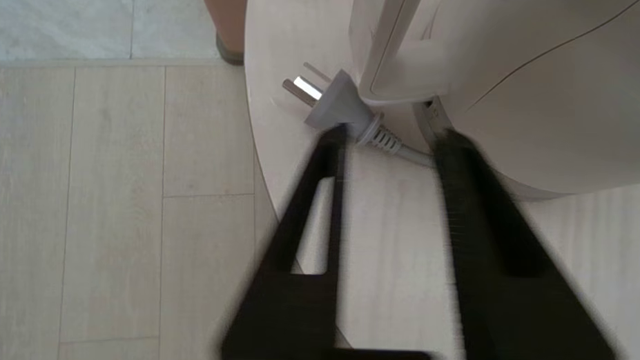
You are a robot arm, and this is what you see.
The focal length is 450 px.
From the camera's point of view, which is nearer: the spot at (192, 16) or the grey plug @ (333, 103)?
The grey plug @ (333, 103).

How far is the grey plug @ (333, 103) to the spot at (585, 254)? No need to be exact.
7 inches.

Guess how far the spot at (273, 65) is from the lens. No need to be exact.
11 inches.

